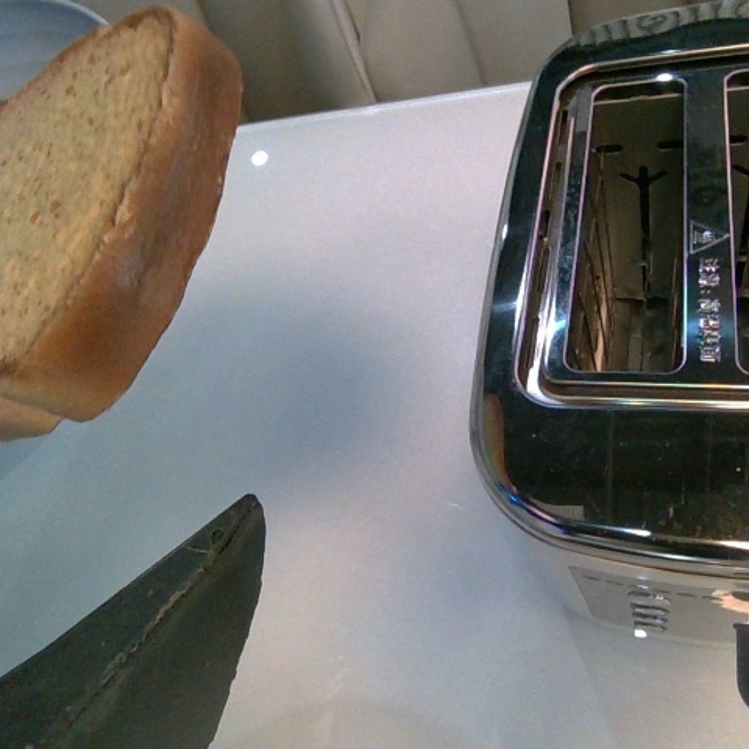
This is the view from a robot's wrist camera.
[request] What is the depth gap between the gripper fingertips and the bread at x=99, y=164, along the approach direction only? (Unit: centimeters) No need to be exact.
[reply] The remaining forward travel before the fingers are even with the bread at x=99, y=164 is 6 cm.
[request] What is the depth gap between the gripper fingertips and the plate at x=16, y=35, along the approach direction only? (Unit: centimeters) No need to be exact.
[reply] The remaining forward travel before the fingers are even with the plate at x=16, y=35 is 20 cm.
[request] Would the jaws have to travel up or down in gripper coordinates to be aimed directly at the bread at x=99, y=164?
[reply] For pointing at the bread at x=99, y=164, the required vertical shift in the gripper frame is up.
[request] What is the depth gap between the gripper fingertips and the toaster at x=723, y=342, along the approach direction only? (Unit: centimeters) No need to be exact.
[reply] The remaining forward travel before the fingers are even with the toaster at x=723, y=342 is 10 cm.
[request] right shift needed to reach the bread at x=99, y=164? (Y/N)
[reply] N.
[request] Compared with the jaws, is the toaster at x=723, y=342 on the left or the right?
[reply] In the photo, the toaster at x=723, y=342 is found to the right of the gripper.
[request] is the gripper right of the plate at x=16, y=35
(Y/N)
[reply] Y.
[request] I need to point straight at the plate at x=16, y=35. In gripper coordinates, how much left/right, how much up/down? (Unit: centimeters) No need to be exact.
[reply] In gripper coordinates, pointing the fingers straight at the plate at x=16, y=35 calls for a shift of 18 cm left and 7 cm up.
